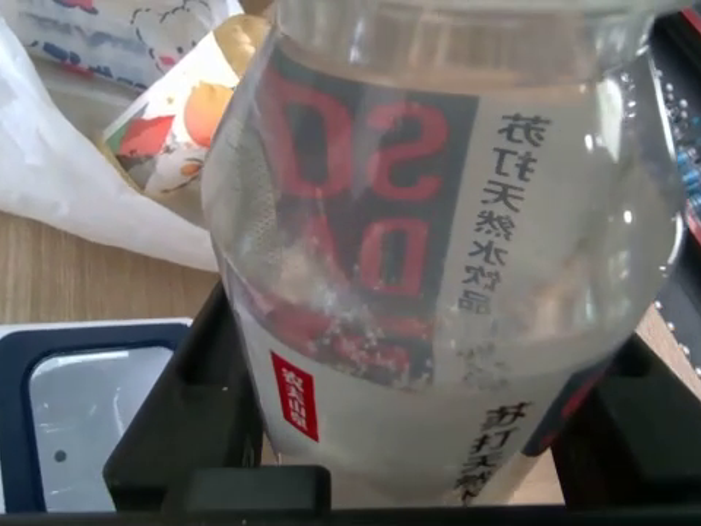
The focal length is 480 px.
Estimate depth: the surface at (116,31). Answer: 36.4 cm
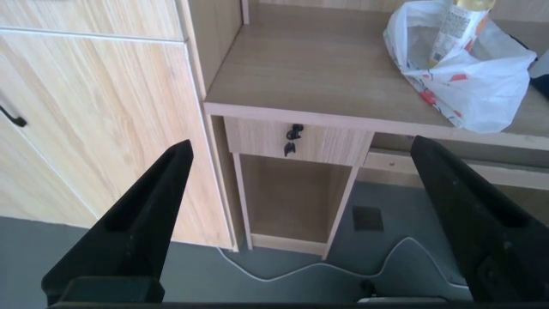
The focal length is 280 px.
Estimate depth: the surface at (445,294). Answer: 96.7 cm
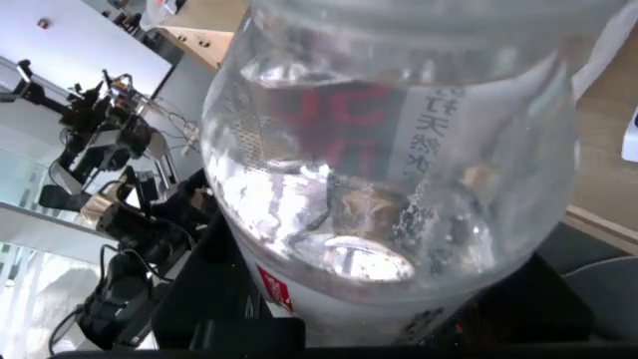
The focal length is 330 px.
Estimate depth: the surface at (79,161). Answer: 157.7 cm
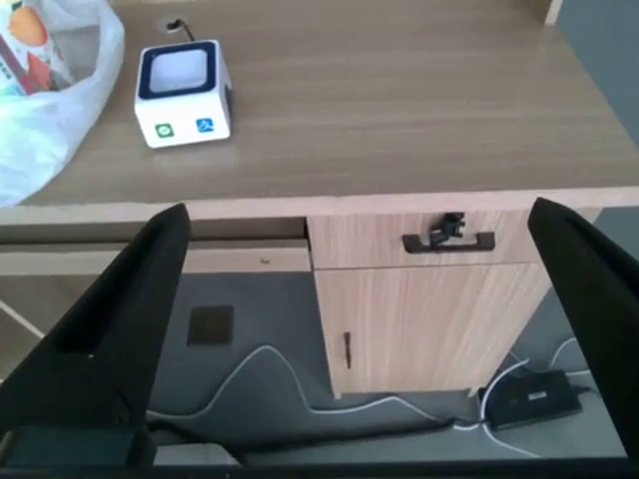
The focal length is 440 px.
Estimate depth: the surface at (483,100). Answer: 54.9 cm
